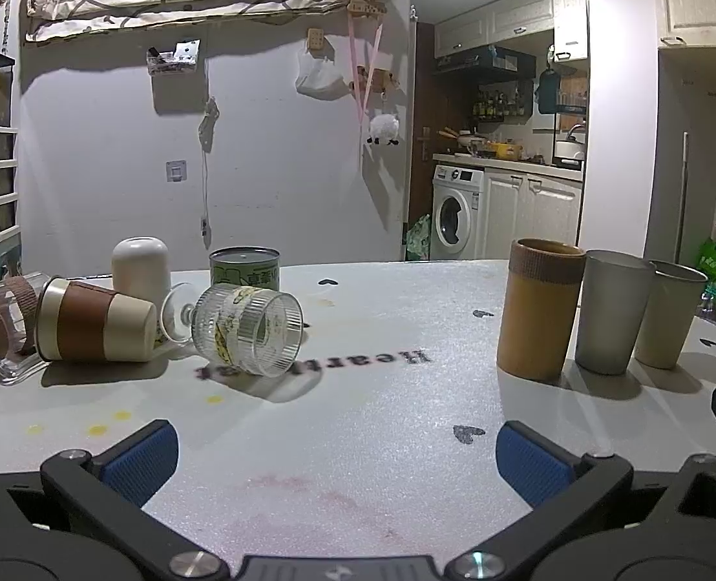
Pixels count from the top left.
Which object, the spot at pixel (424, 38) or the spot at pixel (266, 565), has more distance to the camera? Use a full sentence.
Between the spot at pixel (424, 38) and the spot at pixel (266, 565), the one lying at greater depth is the spot at pixel (424, 38).
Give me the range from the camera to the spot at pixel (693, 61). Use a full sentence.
The camera is separated from the spot at pixel (693, 61) by 1.42 meters.
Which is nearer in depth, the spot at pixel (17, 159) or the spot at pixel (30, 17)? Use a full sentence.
Out of the spot at pixel (17, 159) and the spot at pixel (30, 17), closest to the camera is the spot at pixel (30, 17).
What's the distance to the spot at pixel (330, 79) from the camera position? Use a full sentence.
The range from the camera to the spot at pixel (330, 79) is 1.25 meters.
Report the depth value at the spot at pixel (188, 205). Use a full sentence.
The spot at pixel (188, 205) is at a depth of 1.25 meters.
